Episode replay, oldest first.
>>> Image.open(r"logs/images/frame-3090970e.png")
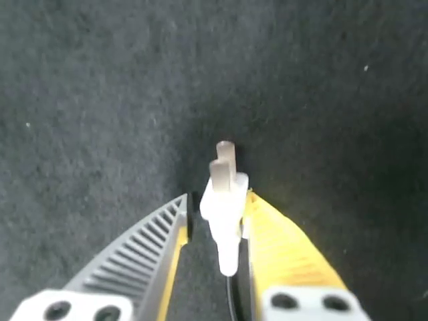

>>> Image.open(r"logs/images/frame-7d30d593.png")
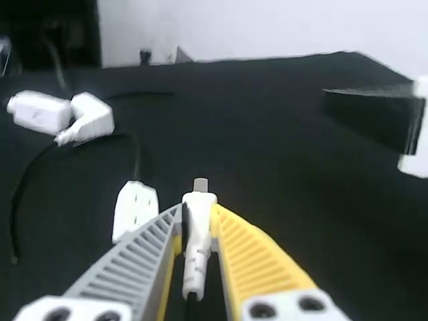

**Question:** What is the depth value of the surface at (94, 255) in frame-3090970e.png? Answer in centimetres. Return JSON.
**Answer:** {"result_cm": 13.2}

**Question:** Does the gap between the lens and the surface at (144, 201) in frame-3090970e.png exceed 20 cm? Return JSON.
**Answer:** {"result": false}

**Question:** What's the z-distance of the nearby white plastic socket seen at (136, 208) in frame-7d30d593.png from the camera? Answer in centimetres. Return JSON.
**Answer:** {"result_cm": 23.8}

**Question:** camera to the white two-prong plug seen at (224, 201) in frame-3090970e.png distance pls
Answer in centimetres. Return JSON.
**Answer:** {"result_cm": 10.7}

